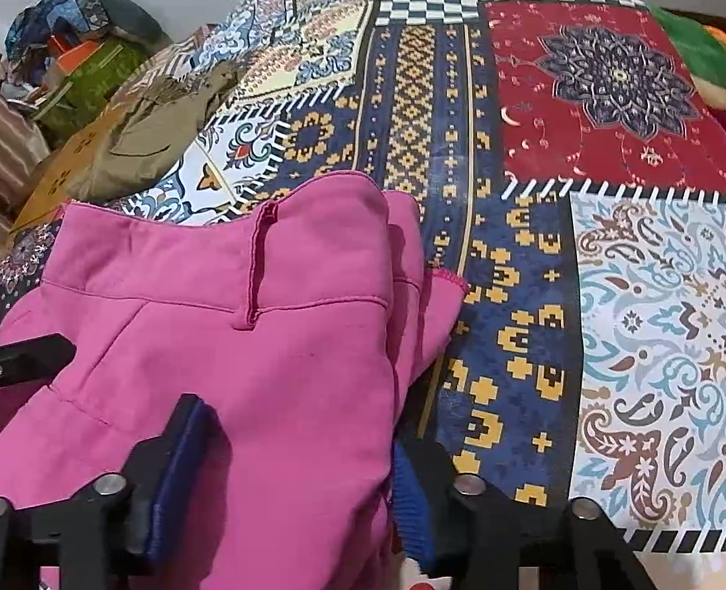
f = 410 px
By my estimate, pixel <171, 176> is 12.2 inches from the camera.
In camera coordinates, pixel <505, 211> has a depth of 7.5 inches.
The range from the camera to pixel <494, 317> is 6.1 inches.
Out of pixel <108, 152> and pixel <175, 455>, the one further from the camera is pixel <108, 152>.
The camera depth at pixel <494, 62> is 9.2 inches.
